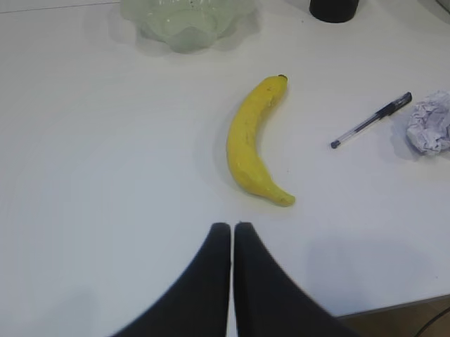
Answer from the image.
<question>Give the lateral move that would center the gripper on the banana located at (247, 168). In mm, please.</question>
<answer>20 mm to the right</answer>
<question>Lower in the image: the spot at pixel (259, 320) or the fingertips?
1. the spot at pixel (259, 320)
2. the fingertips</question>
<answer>1. the spot at pixel (259, 320)</answer>
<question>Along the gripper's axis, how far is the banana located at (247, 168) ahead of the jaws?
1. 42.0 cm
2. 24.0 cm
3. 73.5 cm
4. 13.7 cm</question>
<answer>2. 24.0 cm</answer>
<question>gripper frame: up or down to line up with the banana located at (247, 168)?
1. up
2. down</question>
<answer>2. down</answer>
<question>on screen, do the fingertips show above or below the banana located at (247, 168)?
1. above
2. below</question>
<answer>2. below</answer>
